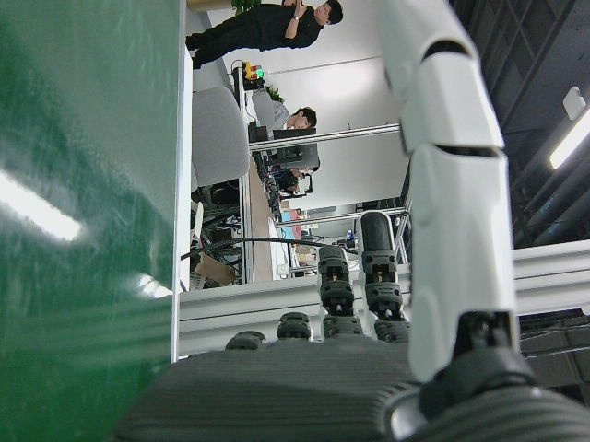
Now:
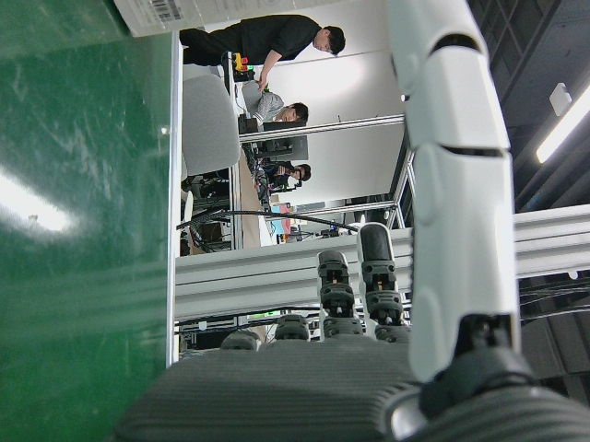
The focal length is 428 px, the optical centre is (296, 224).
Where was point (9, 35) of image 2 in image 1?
[5, 130]
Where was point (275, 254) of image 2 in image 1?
[282, 289]
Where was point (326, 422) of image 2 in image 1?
on the gripper
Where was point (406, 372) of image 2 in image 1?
on the gripper
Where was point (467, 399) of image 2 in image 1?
on the gripper
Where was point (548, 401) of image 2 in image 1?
on the gripper
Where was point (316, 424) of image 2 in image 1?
on the gripper
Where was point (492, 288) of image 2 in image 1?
on the gripper
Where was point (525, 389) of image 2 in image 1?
on the gripper
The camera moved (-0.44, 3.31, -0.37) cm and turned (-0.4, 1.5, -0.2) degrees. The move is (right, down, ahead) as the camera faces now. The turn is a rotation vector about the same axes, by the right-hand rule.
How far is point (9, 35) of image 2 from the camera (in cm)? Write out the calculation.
Match in image 1: (5, 130)
Lens distortion: small
Without the rotation = (5, 130) rotated by (0.4, -1.5, 0.2) degrees = (-12, 124)
Disparity in y = 124 - 35 = 89 px
Pixels from centre = 124 - 224 = -100 px
Depth = (focal length * move down - pixels from centre * move ahead) / disparity = (428 * 3.31 - (-100) * (-0.37)) / 89 = (1416.68 - 37) / 89 = 1379.68 / 89 = 15.5 cm
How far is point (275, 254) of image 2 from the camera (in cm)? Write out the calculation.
Match in image 1: (282, 289)
Lens distortion: small
Without the rotation = (282, 289) rotated by (0.4, -1.5, 0.2) degrees = (271, 286)
Disparity in y = 286 - 254 = 32 px
Pixels from centre = 286 - 224 = 62 px
Depth = (focal length * move down - pixels from centre * move ahead) / disparity = (428 * 3.31 - 62 * (-0.37)) / 32 = (1416.68 - (-22.94)) / 32 = 1439.62 / 32 = 45.0 cm
